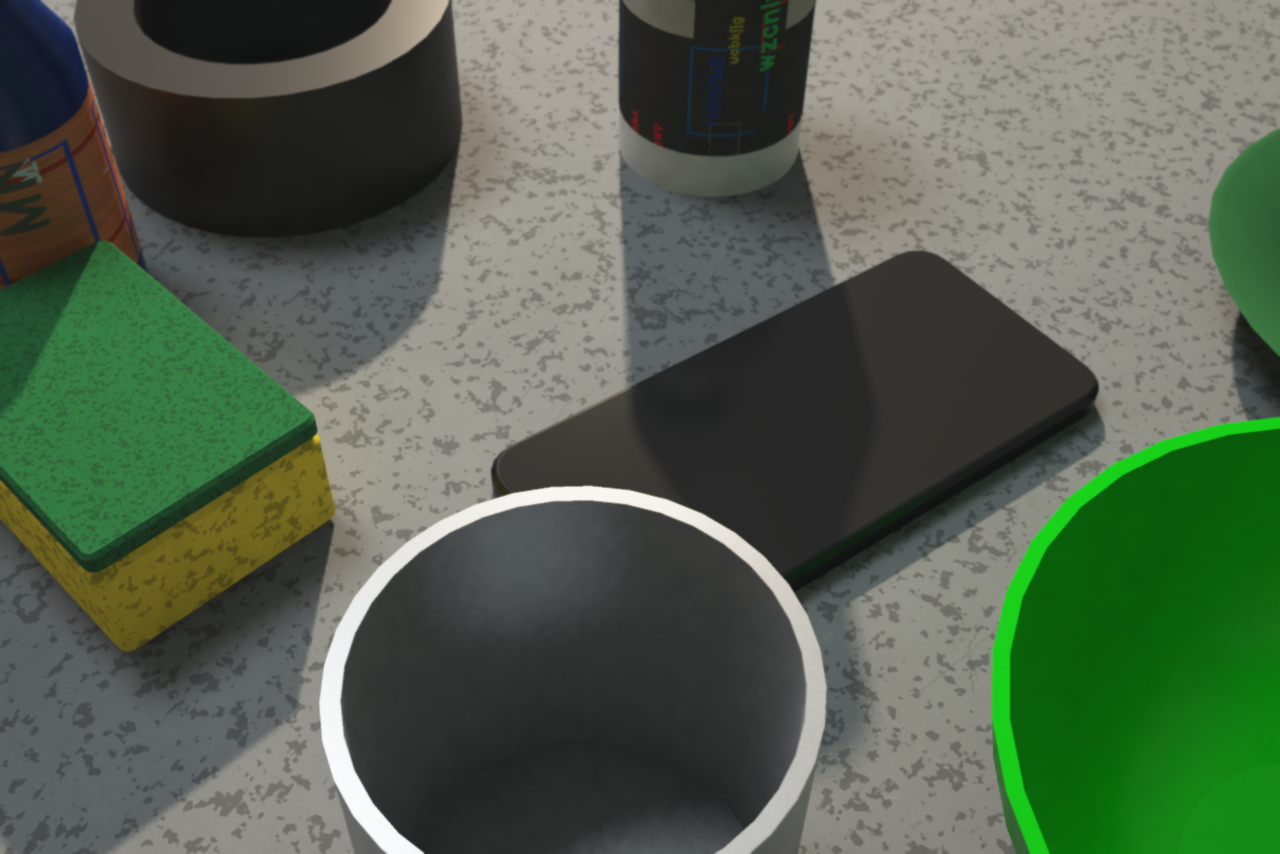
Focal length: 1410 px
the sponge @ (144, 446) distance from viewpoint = 30.9 cm.
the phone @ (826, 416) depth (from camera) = 35.7 cm.
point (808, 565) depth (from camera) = 32.5 cm.
